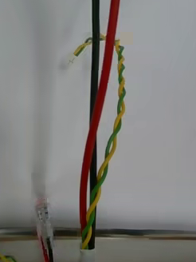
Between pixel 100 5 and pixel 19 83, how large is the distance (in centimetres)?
5.1

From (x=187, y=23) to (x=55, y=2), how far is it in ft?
0.194

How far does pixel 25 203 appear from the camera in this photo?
0.587ft

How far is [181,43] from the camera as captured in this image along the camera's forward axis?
144 millimetres

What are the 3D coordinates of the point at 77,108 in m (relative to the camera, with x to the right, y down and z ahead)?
(-0.010, -0.011, 0.155)

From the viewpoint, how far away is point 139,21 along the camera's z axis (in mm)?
138

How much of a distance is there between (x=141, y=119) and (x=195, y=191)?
0.059 meters

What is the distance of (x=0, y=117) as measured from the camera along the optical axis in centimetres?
15.4

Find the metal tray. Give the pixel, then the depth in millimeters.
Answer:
(166, 256), 185 millimeters

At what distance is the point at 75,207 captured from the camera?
0.601ft

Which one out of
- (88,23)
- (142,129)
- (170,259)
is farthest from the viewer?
(170,259)

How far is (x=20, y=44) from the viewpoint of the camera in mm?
137

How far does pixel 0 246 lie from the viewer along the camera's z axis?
179 mm

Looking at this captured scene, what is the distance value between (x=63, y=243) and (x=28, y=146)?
0.208ft

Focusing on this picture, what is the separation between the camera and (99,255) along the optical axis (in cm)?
18.3

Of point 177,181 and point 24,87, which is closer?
point 24,87

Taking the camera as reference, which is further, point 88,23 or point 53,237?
point 53,237

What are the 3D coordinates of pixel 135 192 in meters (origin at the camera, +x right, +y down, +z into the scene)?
(0.021, 0.035, 0.182)
